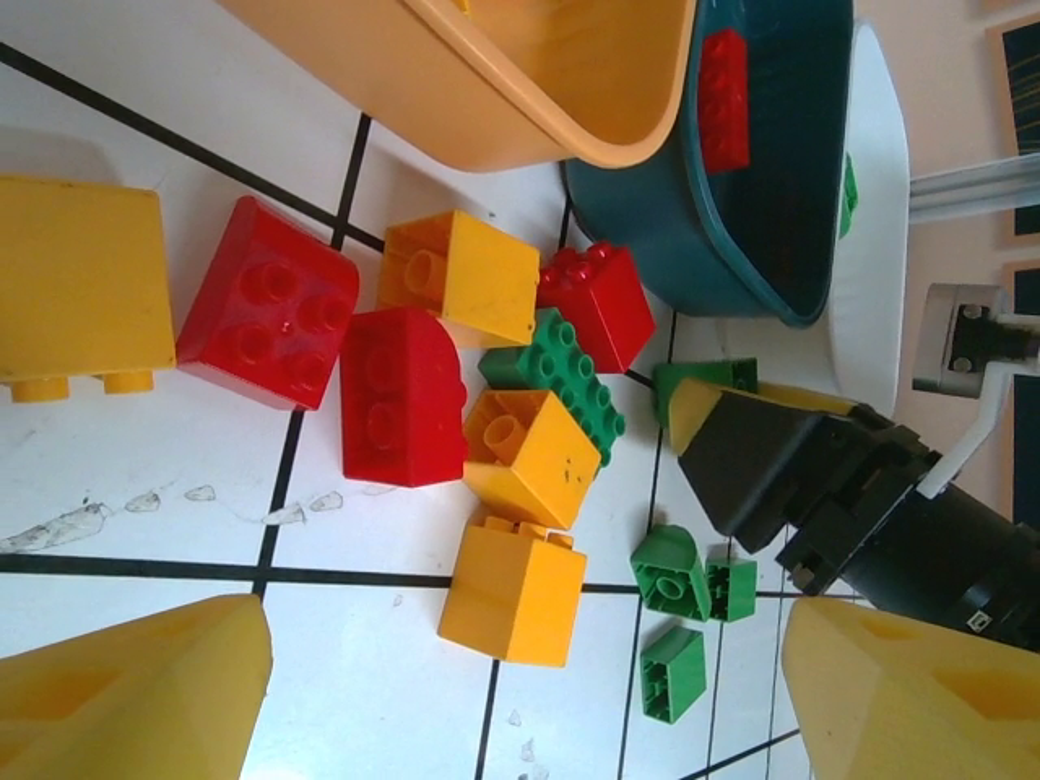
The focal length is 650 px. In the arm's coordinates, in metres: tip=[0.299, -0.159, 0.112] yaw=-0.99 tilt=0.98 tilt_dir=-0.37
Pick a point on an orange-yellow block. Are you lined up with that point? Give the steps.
Orange-yellow block: pixel (511, 608)
Where the gripper would land if it went straight down: (209, 542)
Error right in the picture ≈ 0.081 m
Error up in the picture ≈ -0.028 m
Picture right, in the arm's axes = (cos(yaw), sin(yaw)) = (cos(-0.99), sin(-0.99)) = (0.549, -0.836)
Picture up, in the arm's axes = (-sin(yaw), cos(yaw)) = (0.836, 0.549)
Move = error right × picture right + error up × picture up = 0.081 × (0.549, -0.836) + (-0.028) × (0.836, 0.549) = (0.021, -0.083) m
Goal = tip + move = (0.299, -0.159) + (0.021, -0.083) = (0.320, -0.242) m
Length of the move = √(0.021² + (-0.083)²) = 0.086 m
Lined up (within 0.02 m)? 0.086 ≥ 0.02, so no
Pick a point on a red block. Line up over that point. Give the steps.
Red block: pixel (262, 333)
Where the gripper would land if it went straight down: (209, 542)
Error right in the picture ≈ 0.002 m
Error up in the picture ≈ 0.051 m
Picture right, in the arm's axes = (cos(yaw), sin(yaw)) = (cos(-0.99), sin(-0.99)) = (0.549, -0.836)
Picture up, in the arm's axes = (-sin(yaw), cos(yaw)) = (0.836, 0.549)
Move = error right × picture right + error up × picture up = 0.002 × (0.549, -0.836) + 0.051 × (0.836, 0.549) = (0.044, 0.026) m
Goal = tip + move = (0.299, -0.159) + (0.044, 0.026) = (0.343, -0.133) m
Length of the move = √(0.044² + 0.026²) = 0.051 m
Lined up before moving (within 0.02 m)? 0.051 ≥ 0.02, so no
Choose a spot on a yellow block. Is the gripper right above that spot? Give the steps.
Yellow block: pixel (452, 267)
Where the gripper would land if it went straight down: (209, 542)
Error right in the picture ≈ 0.051 m
Error up in the picture ≈ 0.073 m
Picture right, in the arm's axes = (cos(yaw), sin(yaw)) = (cos(-0.99), sin(-0.99)) = (0.549, -0.836)
Picture up, in the arm's axes = (-sin(yaw), cos(yaw)) = (0.836, 0.549)
Move = error right × picture right + error up × picture up = 0.051 × (0.549, -0.836) + 0.073 × (0.836, 0.549) = (0.089, -0.003) m
Goal = tip + move = (0.299, -0.159) + (0.089, -0.003) = (0.388, -0.162) m
Length of the move = √(0.089² + (-0.003)²) = 0.089 m
Lined up (within 0.02 m)? 0.089 ≥ 0.02, so no
